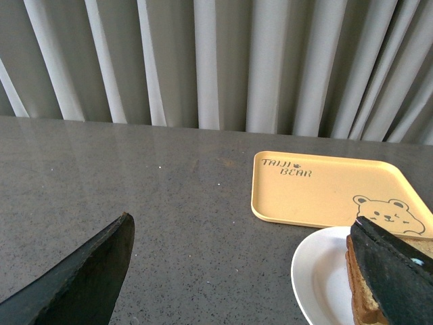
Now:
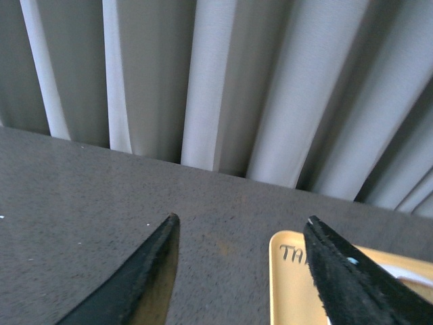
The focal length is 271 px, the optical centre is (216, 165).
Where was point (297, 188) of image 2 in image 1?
[278, 133]
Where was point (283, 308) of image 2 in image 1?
[261, 182]
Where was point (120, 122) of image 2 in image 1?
[157, 104]
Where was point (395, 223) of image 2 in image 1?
[345, 145]
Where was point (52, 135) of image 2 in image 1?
[115, 122]
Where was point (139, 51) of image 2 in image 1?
[165, 58]
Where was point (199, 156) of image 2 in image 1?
[209, 121]
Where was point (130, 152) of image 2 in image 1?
[165, 125]
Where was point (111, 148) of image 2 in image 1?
[153, 124]
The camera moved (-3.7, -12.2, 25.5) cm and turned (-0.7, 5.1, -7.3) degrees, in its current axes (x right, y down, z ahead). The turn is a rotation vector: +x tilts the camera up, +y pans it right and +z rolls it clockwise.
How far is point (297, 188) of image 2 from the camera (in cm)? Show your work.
Same point in image 1: (278, 133)
Lens distortion: small
Corrected for the turn = (278, 133) rotated by (0.7, -5.1, 7.3) degrees = (257, 137)
Disparity in y = 137 - 188 = -51 px
Pixels from centre = 137 - 165 = -28 px
Depth = (focal length * move down - pixels from centre * move ahead) / disparity = (271 * (-12.2) - (-28) * 25.5) / (-51) = (-3306.2 - (-714)) / (-51) = -2592.2 / (-51) = 50.8 cm
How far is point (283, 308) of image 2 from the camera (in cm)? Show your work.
Same point in image 1: (261, 182)
Lens distortion: small
Corrected for the turn = (261, 182) rotated by (0.7, -5.1, 7.3) degrees = (234, 183)
Disparity in y = 183 - 308 = -125 px
Pixels from centre = 183 - 165 = 18 px
Depth = (focal length * move down - pixels from centre * move ahead) / disparity = (271 * (-12.2) - 18 * 25.5) / (-125) = (-3306.2 - 459) / (-125) = -3765.2 / (-125) = 30.1 cm
